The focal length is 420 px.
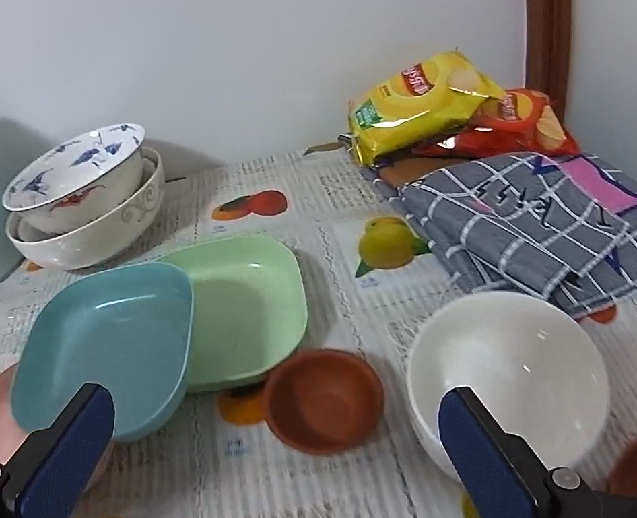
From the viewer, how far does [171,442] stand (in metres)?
0.246

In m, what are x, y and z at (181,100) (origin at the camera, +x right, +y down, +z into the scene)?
(-0.171, -0.205, 0.484)

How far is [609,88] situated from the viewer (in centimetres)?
45.7

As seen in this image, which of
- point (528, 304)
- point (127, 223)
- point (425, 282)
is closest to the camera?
point (528, 304)

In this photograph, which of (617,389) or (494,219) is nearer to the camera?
(617,389)

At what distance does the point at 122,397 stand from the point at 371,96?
0.408m

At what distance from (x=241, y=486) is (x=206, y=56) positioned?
468mm

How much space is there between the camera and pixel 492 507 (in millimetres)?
75

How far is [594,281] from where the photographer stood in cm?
29.0

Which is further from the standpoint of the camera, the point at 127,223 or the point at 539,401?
the point at 127,223

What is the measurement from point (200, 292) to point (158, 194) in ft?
0.416

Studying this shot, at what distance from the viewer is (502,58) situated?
1.831ft

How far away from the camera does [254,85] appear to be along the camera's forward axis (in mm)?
499

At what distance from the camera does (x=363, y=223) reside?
0.403 m

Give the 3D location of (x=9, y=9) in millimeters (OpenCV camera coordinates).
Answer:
(-369, -318, 336)

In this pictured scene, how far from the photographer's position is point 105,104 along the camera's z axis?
455 millimetres

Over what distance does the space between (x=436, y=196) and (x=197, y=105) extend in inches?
12.95

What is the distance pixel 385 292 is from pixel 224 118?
1.076ft

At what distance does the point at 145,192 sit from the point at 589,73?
63.3 cm

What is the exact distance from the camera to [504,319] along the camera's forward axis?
0.243m

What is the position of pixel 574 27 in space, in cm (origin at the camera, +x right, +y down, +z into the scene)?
(40.2, -35.3, 47.4)

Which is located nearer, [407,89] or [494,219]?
[494,219]

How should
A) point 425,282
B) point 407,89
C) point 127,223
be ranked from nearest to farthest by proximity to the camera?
point 425,282 → point 127,223 → point 407,89
